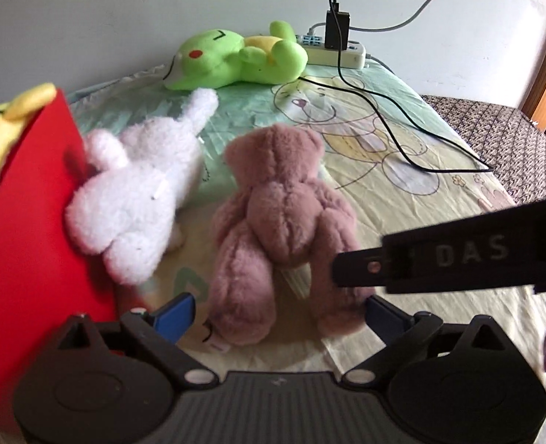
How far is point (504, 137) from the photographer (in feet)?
1.818

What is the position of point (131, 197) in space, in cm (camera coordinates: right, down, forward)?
(-8.3, -1.5, 14.6)

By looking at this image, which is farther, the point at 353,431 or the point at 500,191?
the point at 500,191

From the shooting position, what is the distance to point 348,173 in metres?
0.250

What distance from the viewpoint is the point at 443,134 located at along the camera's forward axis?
30.0cm

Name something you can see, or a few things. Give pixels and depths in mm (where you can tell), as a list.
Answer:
- white power strip (354, 58): 384 mm
- green plush (235, 58): 303 mm
- pink plush bear (273, 205): 168 mm
- white plush rabbit (137, 190): 150 mm
- patterned brown cover (512, 139)
- red container (33, 224)

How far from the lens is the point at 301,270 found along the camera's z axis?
189 mm

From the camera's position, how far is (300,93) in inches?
13.29

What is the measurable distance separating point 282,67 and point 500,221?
0.328 m

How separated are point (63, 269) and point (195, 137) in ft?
0.441

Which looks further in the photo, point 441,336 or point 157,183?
point 157,183

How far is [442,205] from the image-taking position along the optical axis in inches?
8.94

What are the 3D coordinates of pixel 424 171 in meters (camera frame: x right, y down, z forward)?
(0.159, -0.055, 0.254)

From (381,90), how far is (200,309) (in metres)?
0.381

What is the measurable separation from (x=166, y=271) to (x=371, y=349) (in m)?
0.151

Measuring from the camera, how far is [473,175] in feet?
0.839

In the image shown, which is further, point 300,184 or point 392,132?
point 392,132

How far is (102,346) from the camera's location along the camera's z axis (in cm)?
6.6
